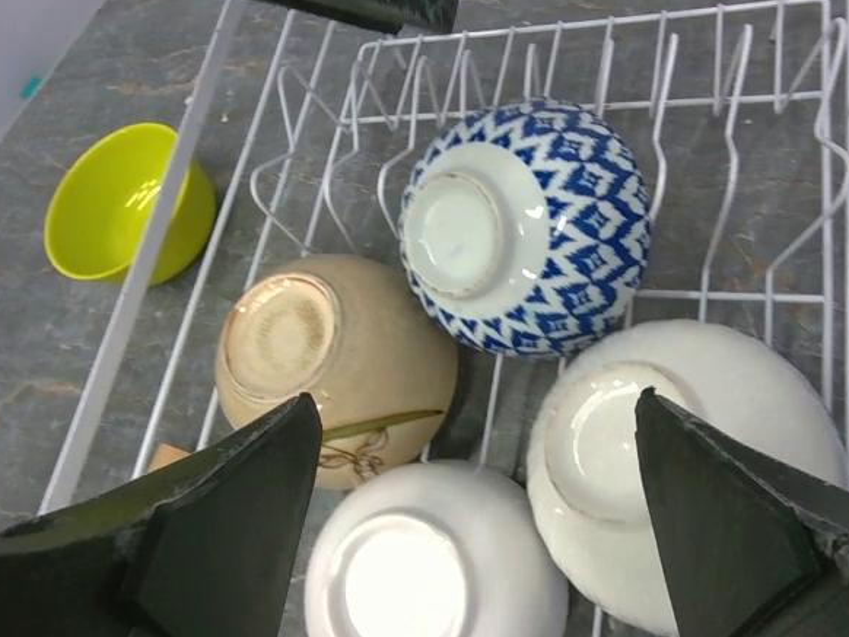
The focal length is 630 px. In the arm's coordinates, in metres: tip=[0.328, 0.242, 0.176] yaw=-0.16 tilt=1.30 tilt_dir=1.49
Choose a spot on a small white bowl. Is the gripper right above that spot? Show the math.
Small white bowl: at (436, 583)
Going straight down, the gripper lands at: (541, 466)
Offset right in the picture ≈ -0.043 m
Offset up in the picture ≈ -0.036 m
Picture right, in the arm's axes = (cos(yaw), sin(yaw)) = (cos(-0.16), sin(-0.16)) = (0.987, -0.159)
Picture up, in the arm's axes = (-sin(yaw), cos(yaw)) = (0.159, 0.987)
Move = offset right × picture right + offset up × picture up = -0.043 × (0.987, -0.159) + (-0.036) × (0.159, 0.987) = (-0.048, -0.029) m
New position = tip + move = (0.328, 0.242) + (-0.048, -0.029) = (0.280, 0.213) m
Distance to move = √((-0.048)² + (-0.029)²) = 0.056 m
Lined up (within 0.02 m)? 0.056 ≥ 0.02, so no
